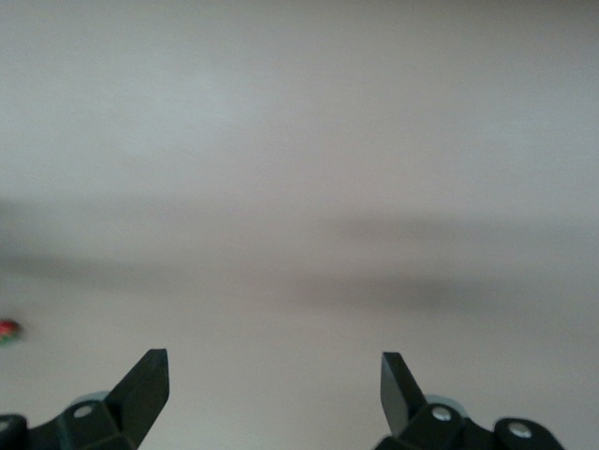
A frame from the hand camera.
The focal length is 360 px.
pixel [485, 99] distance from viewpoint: 40.6 centimetres
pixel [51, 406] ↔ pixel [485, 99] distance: 70.7 centimetres
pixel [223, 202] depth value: 44.8 centimetres
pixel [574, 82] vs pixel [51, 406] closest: pixel [574, 82]
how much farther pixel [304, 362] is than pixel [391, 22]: 8.8 centimetres
